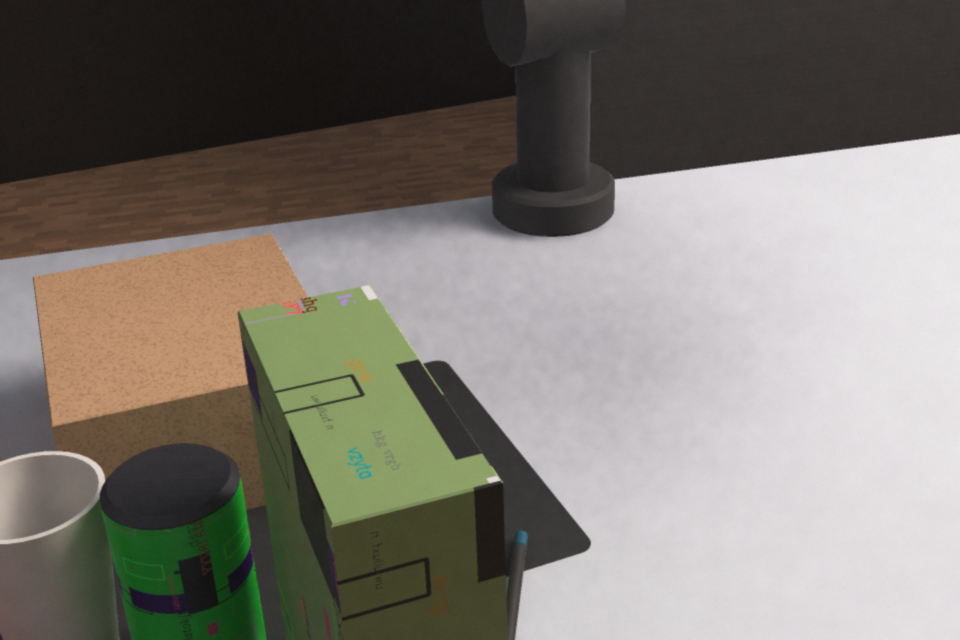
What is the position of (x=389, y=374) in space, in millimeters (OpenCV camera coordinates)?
(-36, 22, 474)

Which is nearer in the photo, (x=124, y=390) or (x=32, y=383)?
(x=124, y=390)

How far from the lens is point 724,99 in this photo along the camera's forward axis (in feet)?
6.139

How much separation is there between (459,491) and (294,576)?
148mm

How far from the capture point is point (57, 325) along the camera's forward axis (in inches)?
30.44

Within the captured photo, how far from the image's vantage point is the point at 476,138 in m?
3.026

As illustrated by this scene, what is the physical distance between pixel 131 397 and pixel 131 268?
17.6 cm

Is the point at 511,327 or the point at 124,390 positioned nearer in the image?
the point at 124,390

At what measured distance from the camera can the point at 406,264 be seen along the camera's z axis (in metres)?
1.043

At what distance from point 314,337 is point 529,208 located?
0.590 m

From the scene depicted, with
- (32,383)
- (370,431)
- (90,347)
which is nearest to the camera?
(370,431)

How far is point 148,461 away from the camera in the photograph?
583 mm

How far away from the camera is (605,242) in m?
1.069

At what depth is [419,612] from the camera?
42.3 centimetres

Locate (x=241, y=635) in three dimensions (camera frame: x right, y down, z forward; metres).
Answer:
(-0.118, 0.157, 0.594)

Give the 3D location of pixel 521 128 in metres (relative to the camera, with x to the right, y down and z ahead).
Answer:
(0.037, -0.172, 1.072)

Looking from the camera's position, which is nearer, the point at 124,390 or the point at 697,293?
the point at 124,390

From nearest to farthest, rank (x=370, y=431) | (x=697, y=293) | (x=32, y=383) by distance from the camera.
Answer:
(x=370, y=431) < (x=32, y=383) < (x=697, y=293)

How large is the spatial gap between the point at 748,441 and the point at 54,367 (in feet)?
1.459

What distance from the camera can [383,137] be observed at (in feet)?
10.022

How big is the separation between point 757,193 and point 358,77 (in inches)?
82.58

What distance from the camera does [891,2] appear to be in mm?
1866

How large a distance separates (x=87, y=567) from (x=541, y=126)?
60.4cm
